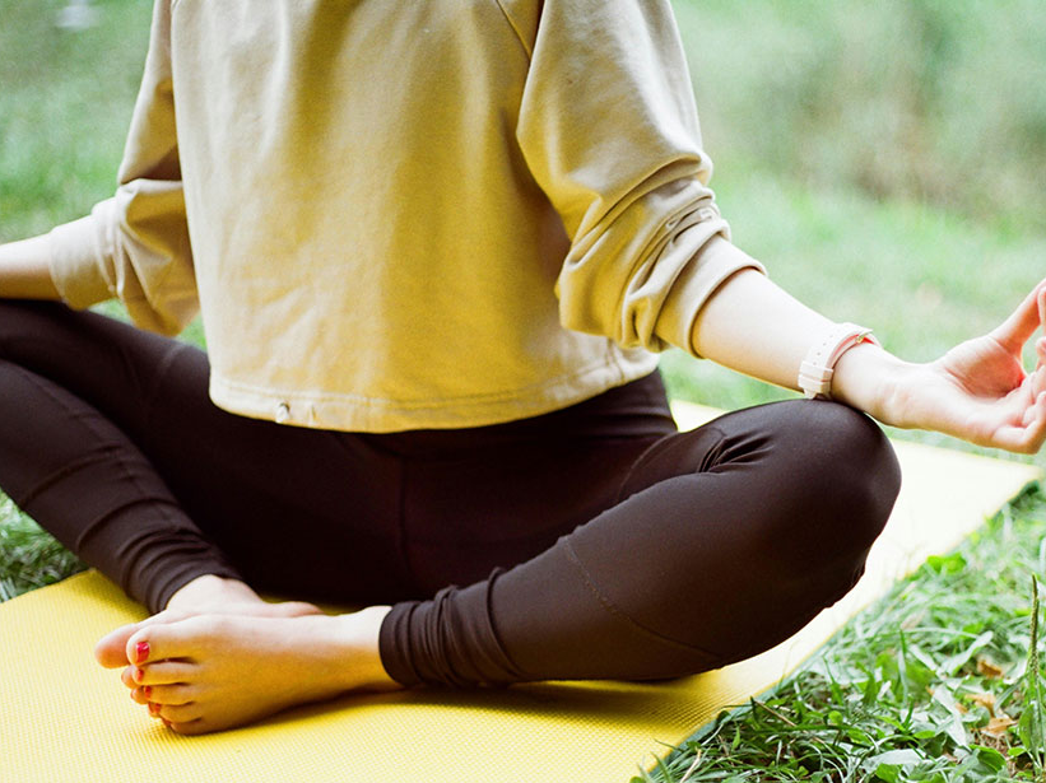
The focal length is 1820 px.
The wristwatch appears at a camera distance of 1.4 m.
